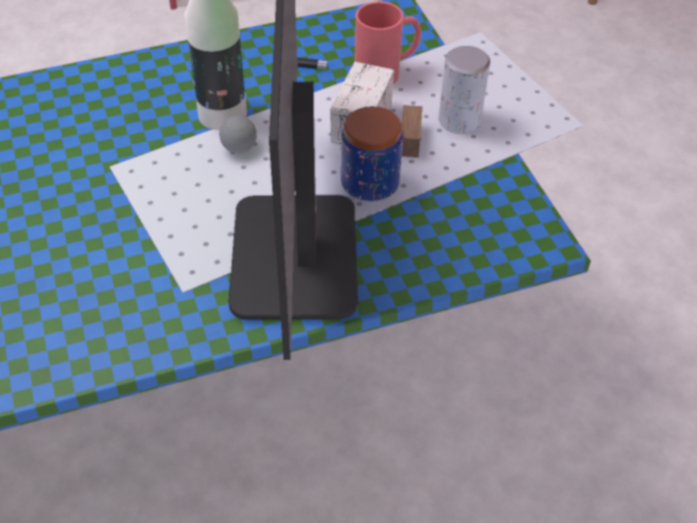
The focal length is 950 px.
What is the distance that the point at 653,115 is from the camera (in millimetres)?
2454

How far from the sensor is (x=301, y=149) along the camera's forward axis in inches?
43.64

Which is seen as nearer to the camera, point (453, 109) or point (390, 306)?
point (390, 306)

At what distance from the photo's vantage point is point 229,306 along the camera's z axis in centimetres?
122.6

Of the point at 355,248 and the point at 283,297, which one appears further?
the point at 355,248

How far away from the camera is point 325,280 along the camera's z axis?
1.255 meters

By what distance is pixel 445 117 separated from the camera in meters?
1.446

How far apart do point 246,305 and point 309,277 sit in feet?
0.309

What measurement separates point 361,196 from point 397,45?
284 mm

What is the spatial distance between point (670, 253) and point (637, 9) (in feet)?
3.068

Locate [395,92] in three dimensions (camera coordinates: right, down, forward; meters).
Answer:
(0.076, -0.271, 1.523)

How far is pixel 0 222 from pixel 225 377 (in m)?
0.698

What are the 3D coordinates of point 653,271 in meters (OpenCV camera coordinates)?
(0.674, 0.022, 2.116)

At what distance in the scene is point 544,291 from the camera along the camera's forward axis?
6.807 ft

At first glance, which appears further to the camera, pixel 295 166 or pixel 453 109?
pixel 453 109

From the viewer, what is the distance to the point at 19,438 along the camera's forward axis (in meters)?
1.817

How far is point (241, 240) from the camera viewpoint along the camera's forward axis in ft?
4.265
